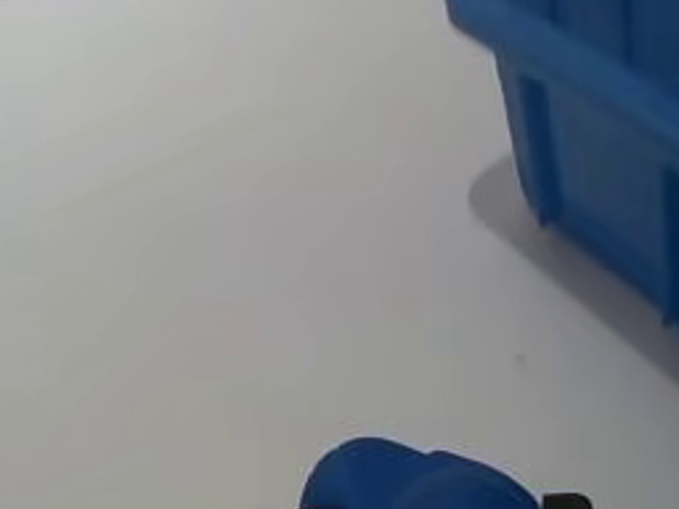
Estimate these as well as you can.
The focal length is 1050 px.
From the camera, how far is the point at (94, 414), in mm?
272 millimeters
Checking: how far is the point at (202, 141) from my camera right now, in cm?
34.0 centimeters
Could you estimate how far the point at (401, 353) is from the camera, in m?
0.261 meters
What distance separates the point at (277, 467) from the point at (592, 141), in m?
0.104 meters
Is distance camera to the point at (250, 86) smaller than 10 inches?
No
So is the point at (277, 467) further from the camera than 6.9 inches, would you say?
Yes
